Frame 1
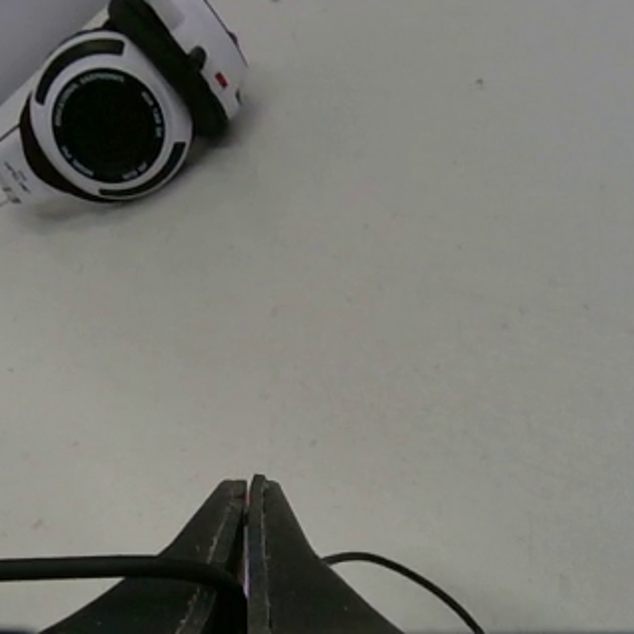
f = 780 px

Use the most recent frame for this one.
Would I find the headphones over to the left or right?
left
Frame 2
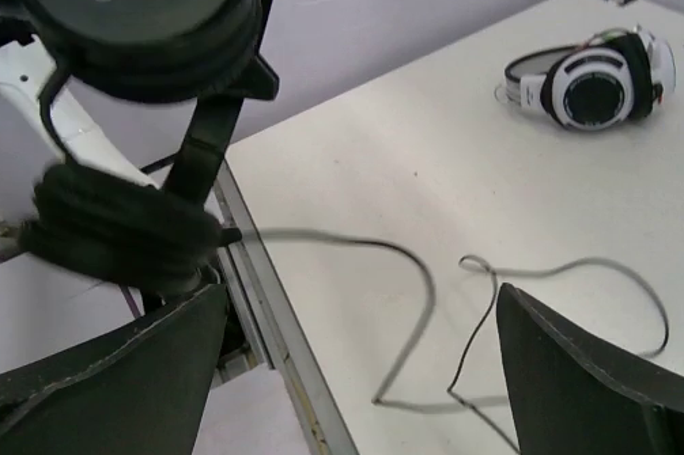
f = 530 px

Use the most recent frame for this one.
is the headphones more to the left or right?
right
